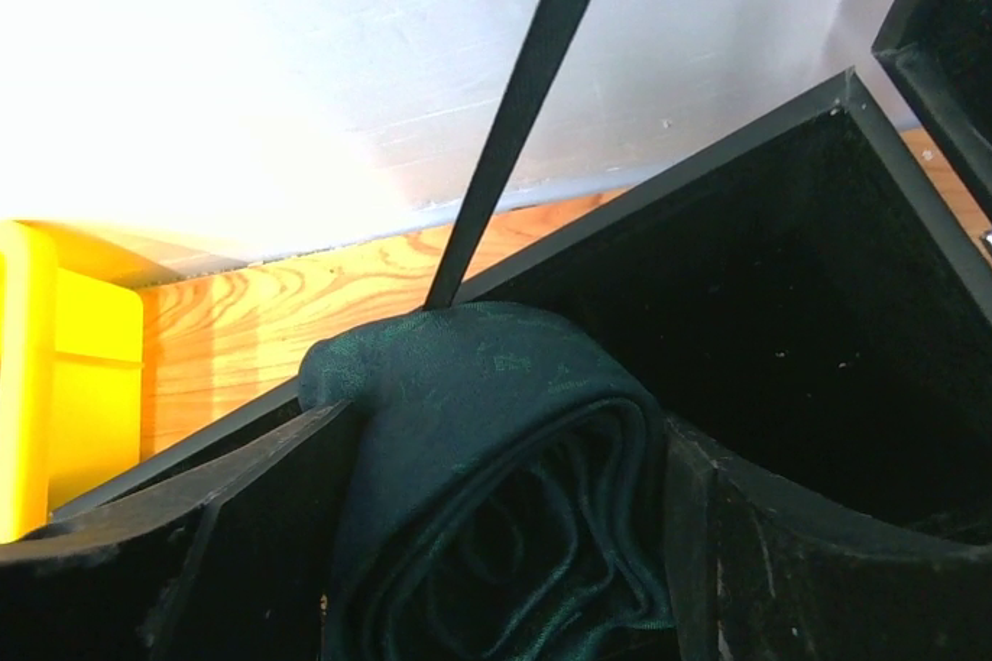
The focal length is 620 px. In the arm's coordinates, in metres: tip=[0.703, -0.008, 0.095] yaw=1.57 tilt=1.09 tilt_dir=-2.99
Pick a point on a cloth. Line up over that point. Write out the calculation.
Cloth: pixel (495, 560)
Where the gripper would land: (496, 418)
Error right in the image: about 0.006 m
Error up in the image: about -0.030 m
Image right, in the arm's axes = (cos(yaw), sin(yaw)) = (cos(1.57), sin(1.57)) = (0.001, 1.000)
Image up, in the arm's axes = (-sin(yaw), cos(yaw)) = (-1.000, 0.001)
Move = error right * image right + error up * image up = 0.006 * (0.001, 1.000) + (-0.030) * (-1.000, 0.001) = (0.030, 0.006) m
New position = tip + move = (0.703, -0.008) + (0.030, 0.006) = (0.733, -0.002) m
Distance to move = sqrt(0.030^2 + 0.006^2) = 0.031 m
Lined up to begin with (within 0.02 m)? 0.031 >= 0.02, so no
